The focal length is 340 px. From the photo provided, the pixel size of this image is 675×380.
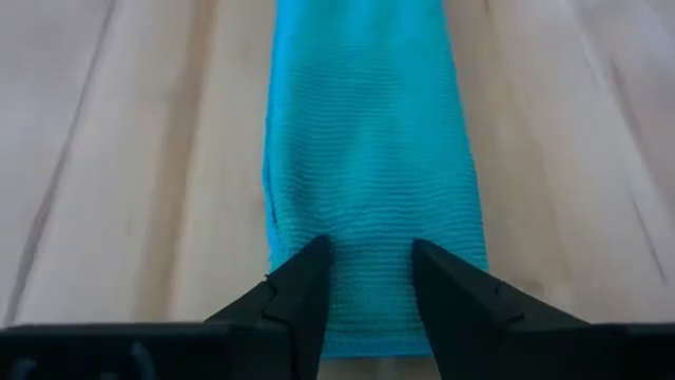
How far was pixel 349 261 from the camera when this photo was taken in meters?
0.10

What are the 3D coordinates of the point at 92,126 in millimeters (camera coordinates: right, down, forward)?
(-92, -25, 125)

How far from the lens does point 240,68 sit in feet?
0.46

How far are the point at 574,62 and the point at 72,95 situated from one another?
0.696 feet

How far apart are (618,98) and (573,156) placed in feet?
0.14

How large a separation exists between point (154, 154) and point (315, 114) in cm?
6.0

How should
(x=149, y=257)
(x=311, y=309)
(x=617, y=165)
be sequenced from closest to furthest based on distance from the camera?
1. (x=311, y=309)
2. (x=149, y=257)
3. (x=617, y=165)

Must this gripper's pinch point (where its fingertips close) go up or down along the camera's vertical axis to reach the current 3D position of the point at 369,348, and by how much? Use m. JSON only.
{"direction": "down", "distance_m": 0.026}

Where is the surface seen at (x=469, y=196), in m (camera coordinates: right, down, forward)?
(0.043, 0.001, 0.113)

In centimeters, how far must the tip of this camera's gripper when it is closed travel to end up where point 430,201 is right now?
2.6

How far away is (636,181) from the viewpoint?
0.13m

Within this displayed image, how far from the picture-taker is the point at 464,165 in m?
0.12

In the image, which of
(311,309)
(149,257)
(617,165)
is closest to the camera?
(311,309)

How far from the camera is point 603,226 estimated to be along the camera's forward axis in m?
0.12

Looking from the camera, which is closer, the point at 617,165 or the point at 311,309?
the point at 311,309

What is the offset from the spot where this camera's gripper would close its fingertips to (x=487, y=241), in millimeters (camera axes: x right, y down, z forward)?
(41, -3, 8)

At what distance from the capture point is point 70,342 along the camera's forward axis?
0.04m

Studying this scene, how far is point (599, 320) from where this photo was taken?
10.9cm

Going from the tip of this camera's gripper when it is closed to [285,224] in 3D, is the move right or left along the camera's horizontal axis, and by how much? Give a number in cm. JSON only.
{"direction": "left", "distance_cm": 2.7}

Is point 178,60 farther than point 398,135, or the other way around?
point 178,60

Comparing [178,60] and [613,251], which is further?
[178,60]

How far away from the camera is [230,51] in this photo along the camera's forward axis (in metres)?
0.14

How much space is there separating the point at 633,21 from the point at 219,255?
22.0 centimetres

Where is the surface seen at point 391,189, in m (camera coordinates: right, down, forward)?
(0.017, -0.001, 0.112)

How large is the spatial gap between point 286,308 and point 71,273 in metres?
0.08

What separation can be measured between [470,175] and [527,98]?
5.7 centimetres

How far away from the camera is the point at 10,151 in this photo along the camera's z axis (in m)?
0.12
